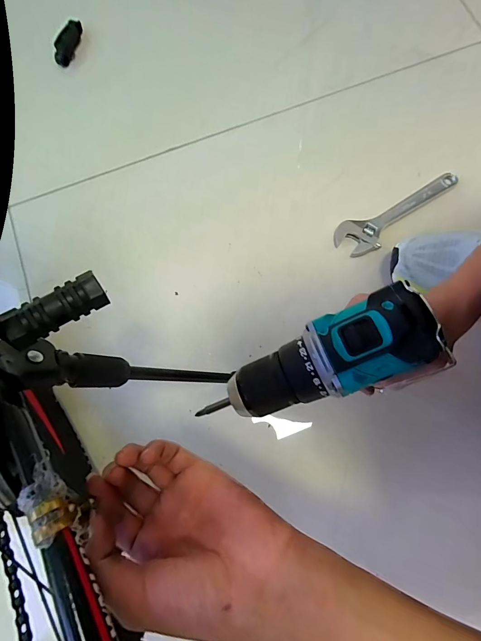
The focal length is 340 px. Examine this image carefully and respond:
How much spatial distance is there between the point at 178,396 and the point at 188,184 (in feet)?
1.016

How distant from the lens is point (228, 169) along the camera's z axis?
1.642ft

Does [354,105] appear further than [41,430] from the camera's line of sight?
Yes

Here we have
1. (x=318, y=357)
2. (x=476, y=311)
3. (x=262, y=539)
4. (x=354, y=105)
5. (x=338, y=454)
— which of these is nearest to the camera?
(x=262, y=539)

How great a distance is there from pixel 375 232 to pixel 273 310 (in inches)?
7.04

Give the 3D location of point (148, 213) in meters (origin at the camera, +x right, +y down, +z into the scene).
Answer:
(-0.135, -0.156, 0.492)

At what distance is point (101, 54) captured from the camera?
0.627 metres

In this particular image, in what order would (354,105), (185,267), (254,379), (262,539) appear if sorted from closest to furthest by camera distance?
(262,539) → (254,379) → (185,267) → (354,105)

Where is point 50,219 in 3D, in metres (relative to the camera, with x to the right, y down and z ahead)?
(-0.283, -0.151, 0.500)

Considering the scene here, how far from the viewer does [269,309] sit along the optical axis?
18.00 inches

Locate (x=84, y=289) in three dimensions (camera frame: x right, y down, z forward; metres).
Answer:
(-0.100, -0.020, 0.215)

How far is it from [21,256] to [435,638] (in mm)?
580

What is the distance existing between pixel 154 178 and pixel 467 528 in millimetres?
613

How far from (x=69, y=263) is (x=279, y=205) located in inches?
12.51

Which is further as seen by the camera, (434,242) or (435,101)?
(435,101)

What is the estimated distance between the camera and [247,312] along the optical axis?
1.496 ft

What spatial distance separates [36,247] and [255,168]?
34.4 centimetres

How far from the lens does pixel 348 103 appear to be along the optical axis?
52.7 cm

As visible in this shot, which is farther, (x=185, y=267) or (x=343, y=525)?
(x=185, y=267)

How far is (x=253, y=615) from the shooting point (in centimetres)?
16.2

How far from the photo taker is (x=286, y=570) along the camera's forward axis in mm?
171

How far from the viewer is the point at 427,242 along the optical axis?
40.5cm

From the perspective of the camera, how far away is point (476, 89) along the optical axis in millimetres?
537
